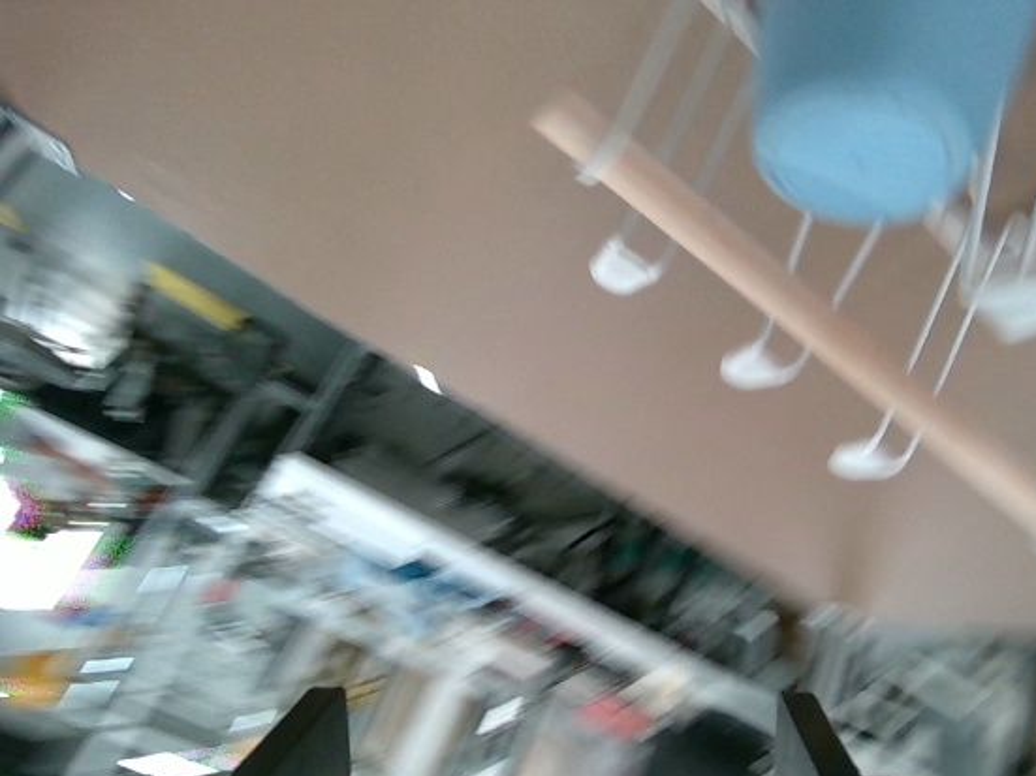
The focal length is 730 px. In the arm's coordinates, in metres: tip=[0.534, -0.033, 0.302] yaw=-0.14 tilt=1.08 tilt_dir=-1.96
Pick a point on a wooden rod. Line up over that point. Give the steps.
Wooden rod: at (811, 322)
Going straight down, the gripper lands at: (746, 304)
Error right in the picture: about 0.019 m
Error up in the picture: about 0.000 m
Picture right, in the arm's axes = (cos(yaw), sin(yaw)) = (cos(-0.14), sin(-0.14)) = (0.990, -0.140)
Picture up, in the arm's axes = (-sin(yaw), cos(yaw)) = (0.140, 0.990)
Move = error right * picture right + error up * picture up = 0.019 * (0.990, -0.140) + 0.000 * (0.140, 0.990) = (0.019, -0.003) m
Goal = tip + move = (0.534, -0.033) + (0.019, -0.003) = (0.553, -0.036) m
Length of the move = sqrt(0.019^2 + (-0.003)^2) = 0.019 m
Already lined up (within 0.02 m)? 0.019 < 0.02, so yes
